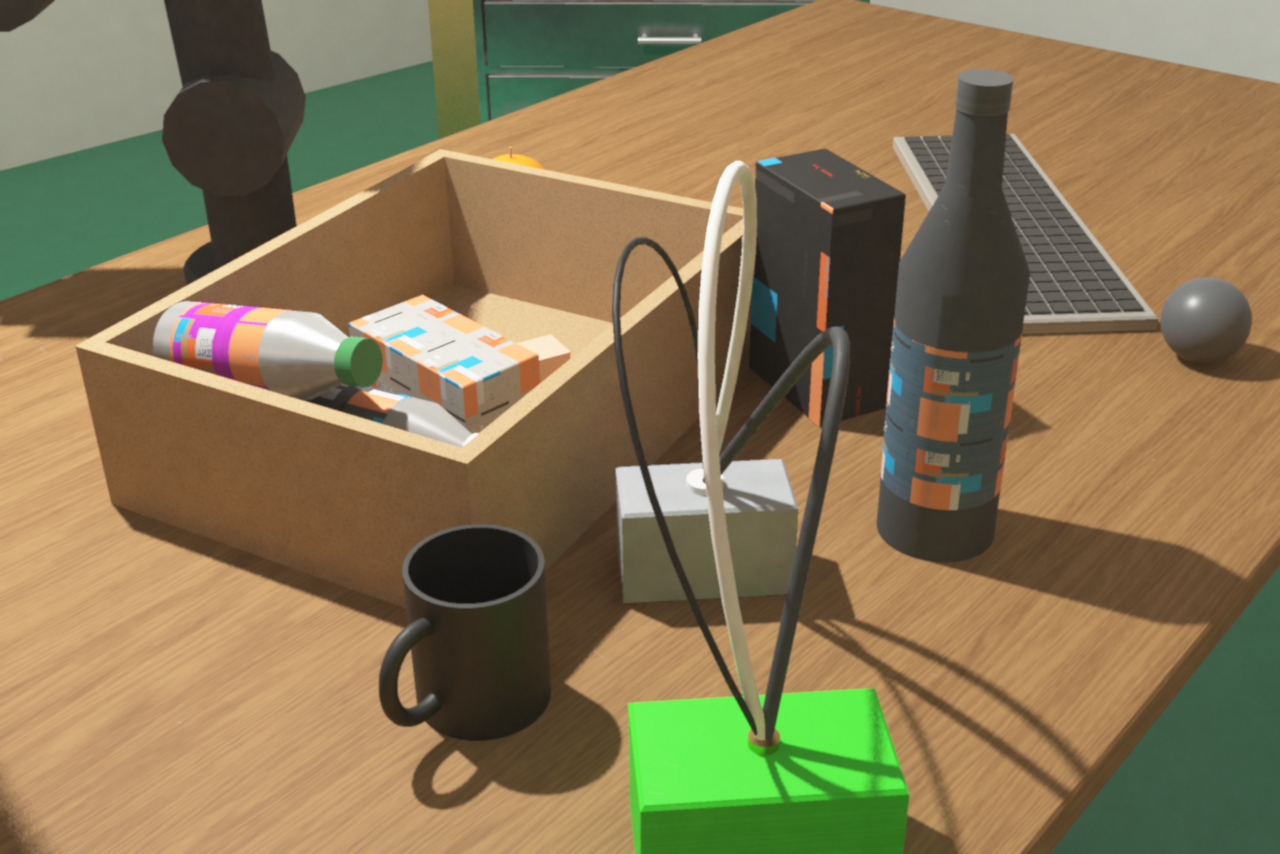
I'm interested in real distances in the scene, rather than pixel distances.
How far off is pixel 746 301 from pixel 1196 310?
47.5 cm

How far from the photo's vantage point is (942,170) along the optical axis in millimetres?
1487

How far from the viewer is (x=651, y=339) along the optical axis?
0.995 m

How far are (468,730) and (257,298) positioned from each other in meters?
0.413

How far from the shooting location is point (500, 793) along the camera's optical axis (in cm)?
77.2

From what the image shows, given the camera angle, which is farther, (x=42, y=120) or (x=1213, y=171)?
(x=42, y=120)

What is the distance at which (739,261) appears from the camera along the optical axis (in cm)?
109.7

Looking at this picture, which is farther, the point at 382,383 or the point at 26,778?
the point at 382,383

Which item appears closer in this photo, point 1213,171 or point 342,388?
point 342,388

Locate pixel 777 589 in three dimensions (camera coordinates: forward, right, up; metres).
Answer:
(0.910, 0.084, -0.099)

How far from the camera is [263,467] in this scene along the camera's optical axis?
91.1 cm

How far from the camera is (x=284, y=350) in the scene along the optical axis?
911 mm

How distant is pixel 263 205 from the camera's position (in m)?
1.216

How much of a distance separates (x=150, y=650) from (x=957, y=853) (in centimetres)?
47.1

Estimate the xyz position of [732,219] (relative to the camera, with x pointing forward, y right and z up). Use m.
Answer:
(1.126, 0.070, 0.157)

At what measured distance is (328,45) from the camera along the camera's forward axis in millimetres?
4552

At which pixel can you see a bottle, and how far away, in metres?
(266, 348), 0.916 metres

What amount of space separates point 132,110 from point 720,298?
3.549 meters
